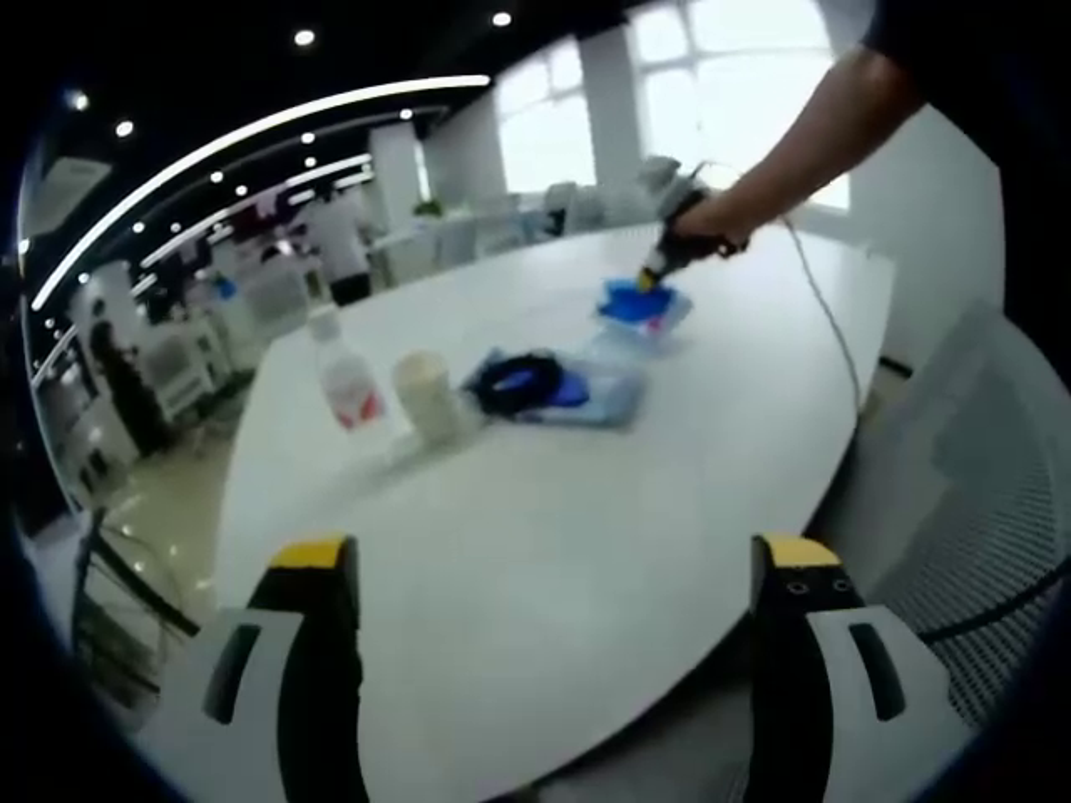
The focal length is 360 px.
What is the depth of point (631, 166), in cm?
264.4
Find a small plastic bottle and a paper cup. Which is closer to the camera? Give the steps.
Small plastic bottle: pixel (343, 378), depth ≈ 28.8 cm
Paper cup: pixel (429, 398), depth ≈ 34.4 cm
Comparison: 28.8 < 34.4
Closer to the camera: small plastic bottle
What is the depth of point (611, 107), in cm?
241.0
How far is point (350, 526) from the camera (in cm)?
28.3
